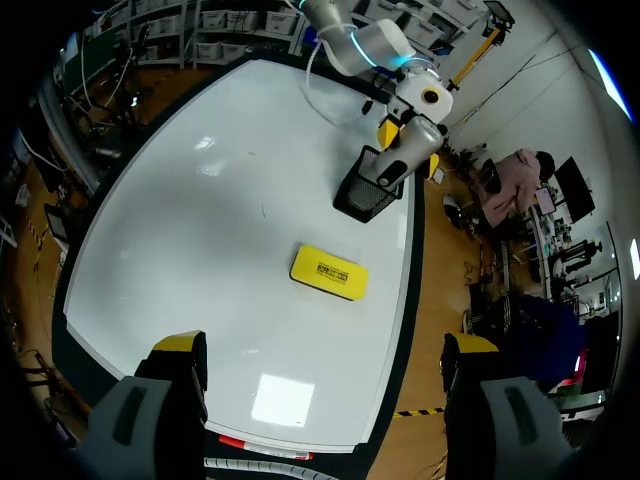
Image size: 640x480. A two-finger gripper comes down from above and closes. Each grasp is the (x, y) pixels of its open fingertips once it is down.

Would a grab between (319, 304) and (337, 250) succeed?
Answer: Yes

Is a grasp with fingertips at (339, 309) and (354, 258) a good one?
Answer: Yes

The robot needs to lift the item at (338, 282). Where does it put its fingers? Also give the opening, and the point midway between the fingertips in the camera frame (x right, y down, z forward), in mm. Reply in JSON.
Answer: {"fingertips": [[321, 299], [335, 254]], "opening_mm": 73, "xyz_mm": [5, 46, 309]}

